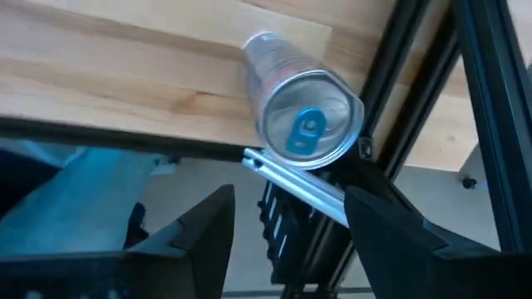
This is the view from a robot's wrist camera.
How far does the hand have to reach forward to get level with the silver can near (307,108)? Report lengths in centimeters.
3.6 centimeters.
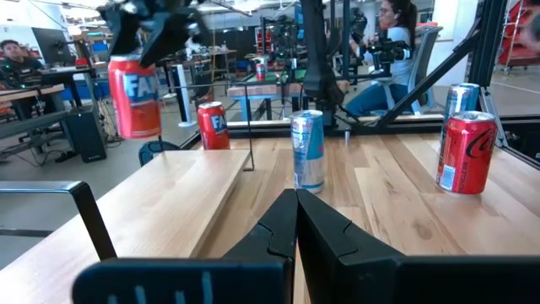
How far does the hand have to reach forward to get level with the red cola can near (467,143)? Report lengths in centimeters.
27.4 centimeters.
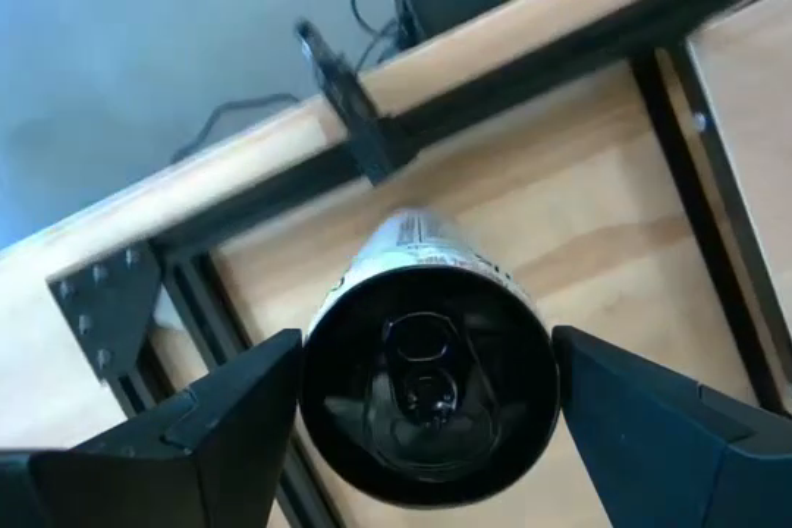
How far does the hand have to reach forward to get level with the wooden board near (776,52)? Report lengths in centimeters.
10.1 centimeters.
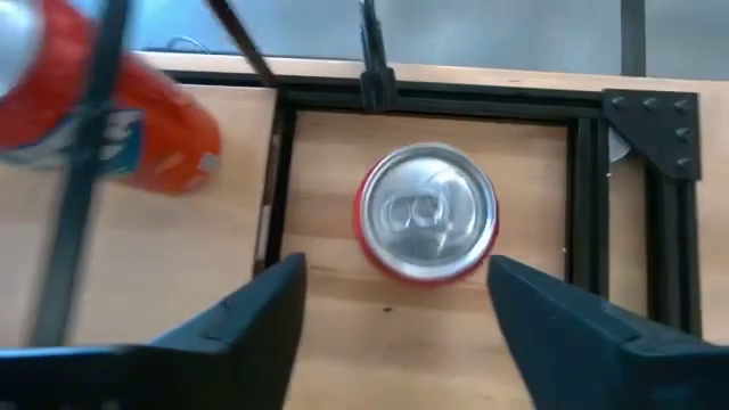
How far does the hand have to reach forward to get level with the silver can near (426,206)? Report lengths in centimeters.
9.4 centimeters.
